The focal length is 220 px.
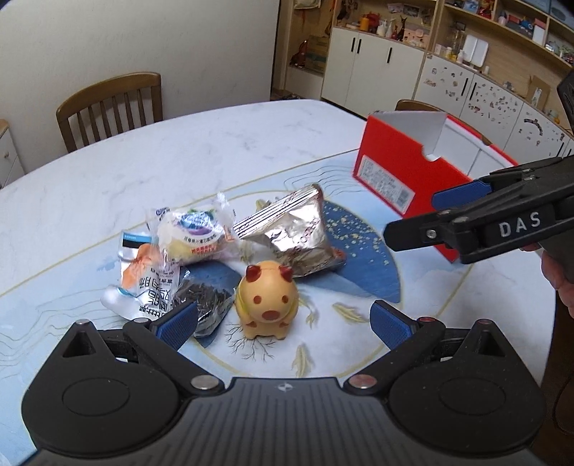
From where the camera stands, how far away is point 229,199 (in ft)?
0.923

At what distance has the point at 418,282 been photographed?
0.703ft

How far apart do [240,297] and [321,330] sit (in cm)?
7.8

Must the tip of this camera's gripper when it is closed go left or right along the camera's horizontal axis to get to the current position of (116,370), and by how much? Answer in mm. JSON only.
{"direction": "left", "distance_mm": 52}

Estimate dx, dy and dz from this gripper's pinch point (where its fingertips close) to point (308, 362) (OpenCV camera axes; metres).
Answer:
(0.021, 0.065, 0.034)

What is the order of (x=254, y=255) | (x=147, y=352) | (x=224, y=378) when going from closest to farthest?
(x=147, y=352) → (x=224, y=378) → (x=254, y=255)

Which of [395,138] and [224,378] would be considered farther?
[395,138]

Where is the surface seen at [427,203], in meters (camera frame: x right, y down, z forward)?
(0.181, -0.048, 0.236)

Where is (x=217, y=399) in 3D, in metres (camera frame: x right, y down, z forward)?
(-0.017, 0.042, 0.046)

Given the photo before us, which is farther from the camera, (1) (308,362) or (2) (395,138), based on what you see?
(2) (395,138)

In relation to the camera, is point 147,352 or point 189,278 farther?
point 189,278

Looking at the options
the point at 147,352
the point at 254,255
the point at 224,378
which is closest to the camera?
the point at 147,352

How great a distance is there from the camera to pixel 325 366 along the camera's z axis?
0.162 metres

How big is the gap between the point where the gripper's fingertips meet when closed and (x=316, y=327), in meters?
0.073

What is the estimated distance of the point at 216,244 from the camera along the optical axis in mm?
199

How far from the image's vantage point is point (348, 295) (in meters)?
0.205

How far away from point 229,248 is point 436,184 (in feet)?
0.806

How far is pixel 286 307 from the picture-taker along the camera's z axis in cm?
14.9

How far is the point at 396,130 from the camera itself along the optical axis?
0.754ft

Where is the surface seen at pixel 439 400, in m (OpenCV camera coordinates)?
(0.041, 0.042, 0.037)

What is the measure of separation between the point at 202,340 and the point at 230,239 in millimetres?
96

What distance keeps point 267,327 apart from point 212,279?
0.228ft

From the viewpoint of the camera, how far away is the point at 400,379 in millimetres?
50

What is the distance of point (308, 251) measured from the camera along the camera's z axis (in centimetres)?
19.0

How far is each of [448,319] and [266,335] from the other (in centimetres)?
20.0

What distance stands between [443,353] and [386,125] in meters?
0.268

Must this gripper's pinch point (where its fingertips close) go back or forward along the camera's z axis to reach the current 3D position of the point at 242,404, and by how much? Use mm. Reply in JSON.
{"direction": "back", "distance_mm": 85}
